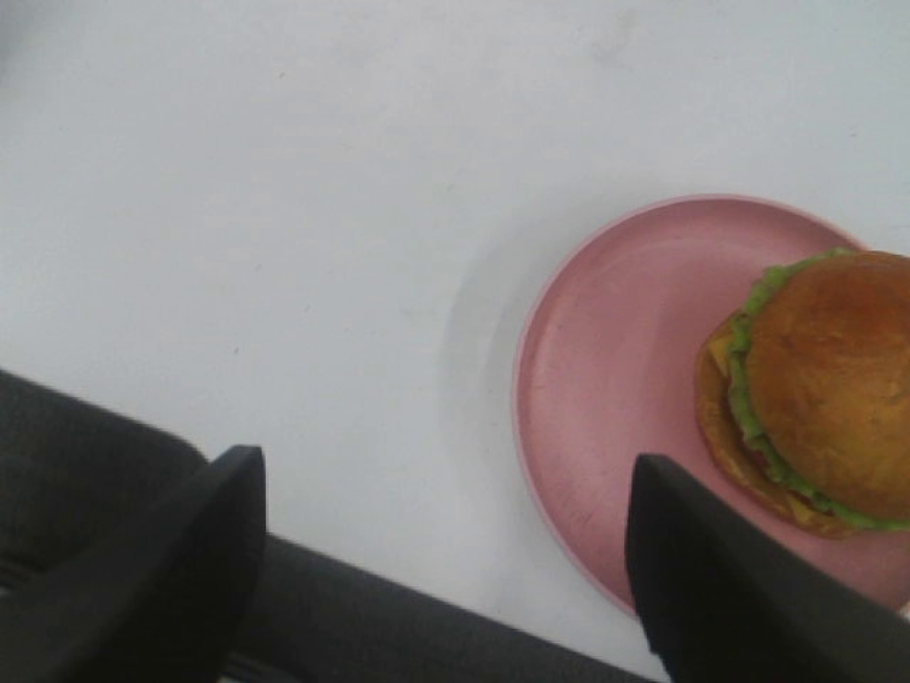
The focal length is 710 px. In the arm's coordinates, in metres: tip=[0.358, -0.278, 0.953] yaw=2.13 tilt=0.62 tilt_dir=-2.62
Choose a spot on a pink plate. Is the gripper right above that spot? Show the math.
Pink plate: at (612, 386)
Spot straight below the gripper: (429, 500)
Offset right in the picture ≈ 0.085 m
Offset up in the picture ≈ 0.052 m
Picture right, in the arm's axes = (cos(yaw), sin(yaw)) = (cos(2.13), sin(2.13)) = (-0.531, 0.848)
Picture up, in the arm's axes = (-sin(yaw), cos(yaw)) = (-0.848, -0.531)
Move = offset right · picture right + offset up · picture up = 0.085 · (-0.531, 0.848) + 0.052 · (-0.848, -0.531) = (-0.089, 0.044) m
Goal = tip + move = (0.358, -0.278) + (-0.089, 0.044) = (0.269, -0.234) m
Length of the move = √((-0.089)² + 0.044²) = 0.099 m
Lined up (within 0.02 m)? 0.099 ≥ 0.02, so no
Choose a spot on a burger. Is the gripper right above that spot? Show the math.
Burger: at (818, 386)
Spot straight below the gripper: (429, 500)
Offset right in the picture ≈ 0.139 m
Offset up in the picture ≈ 0.041 m
Picture right, in the arm's axes = (cos(yaw), sin(yaw)) = (cos(2.13), sin(2.13)) = (-0.531, 0.848)
Picture up, in the arm's axes = (-sin(yaw), cos(yaw)) = (-0.848, -0.531)
Move = offset right · picture right + offset up · picture up = 0.139 · (-0.531, 0.848) + 0.041 · (-0.848, -0.531) = (-0.109, 0.096) m
Goal = tip + move = (0.358, -0.278) + (-0.109, 0.096) = (0.249, -0.182) m
Length of the move = √((-0.109)² + 0.096²) = 0.145 m
Lined up (within 0.02 m)? 0.145 ≥ 0.02, so no
